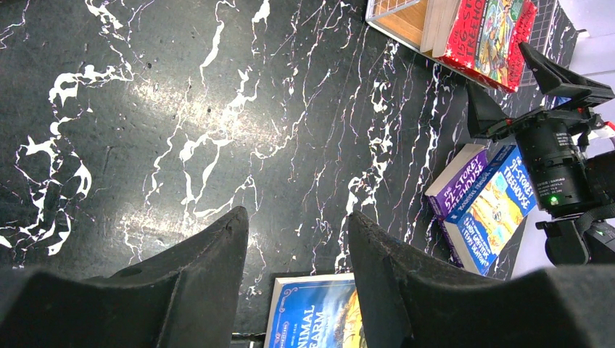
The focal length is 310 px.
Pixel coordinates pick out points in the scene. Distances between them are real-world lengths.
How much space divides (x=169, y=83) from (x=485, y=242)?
0.529 metres

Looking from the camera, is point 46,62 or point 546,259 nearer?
point 46,62

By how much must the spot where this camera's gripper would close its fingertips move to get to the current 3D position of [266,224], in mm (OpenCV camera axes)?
(-38, 36, 208)

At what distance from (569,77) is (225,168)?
0.429 m

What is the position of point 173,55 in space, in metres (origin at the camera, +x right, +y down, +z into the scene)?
(-0.117, -0.111, 0.284)

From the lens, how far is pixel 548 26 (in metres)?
0.640

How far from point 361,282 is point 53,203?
0.865ft

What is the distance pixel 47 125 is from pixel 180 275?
0.252m

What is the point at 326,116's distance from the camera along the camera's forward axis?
381 millimetres

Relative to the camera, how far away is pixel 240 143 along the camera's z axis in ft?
1.078

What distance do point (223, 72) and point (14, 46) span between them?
0.157 metres

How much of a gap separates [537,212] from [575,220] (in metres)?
0.443

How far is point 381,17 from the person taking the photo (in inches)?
15.44

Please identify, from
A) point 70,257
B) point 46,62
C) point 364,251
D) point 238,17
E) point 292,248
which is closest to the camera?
point 364,251

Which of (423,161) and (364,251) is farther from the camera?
(423,161)

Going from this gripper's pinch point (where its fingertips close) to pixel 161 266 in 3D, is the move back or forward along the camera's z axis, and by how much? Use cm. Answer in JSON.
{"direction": "back", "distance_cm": 7.0}

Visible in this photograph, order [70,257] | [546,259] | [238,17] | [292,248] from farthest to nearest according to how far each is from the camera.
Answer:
[546,259] > [292,248] > [238,17] > [70,257]

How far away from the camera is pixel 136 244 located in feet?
0.947

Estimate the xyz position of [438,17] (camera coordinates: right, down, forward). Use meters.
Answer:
(0.180, -0.210, 0.410)

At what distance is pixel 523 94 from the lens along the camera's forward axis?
62.4 cm

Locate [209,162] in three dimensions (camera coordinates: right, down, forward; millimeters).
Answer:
(-92, -15, 314)

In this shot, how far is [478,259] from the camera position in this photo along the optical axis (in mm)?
521

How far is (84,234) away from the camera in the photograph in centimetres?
26.6

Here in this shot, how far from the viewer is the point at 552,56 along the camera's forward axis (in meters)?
0.666

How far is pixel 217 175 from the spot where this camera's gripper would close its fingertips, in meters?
0.191

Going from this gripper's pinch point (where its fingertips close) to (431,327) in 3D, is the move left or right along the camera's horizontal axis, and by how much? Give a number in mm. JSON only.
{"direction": "right", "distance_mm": 26}
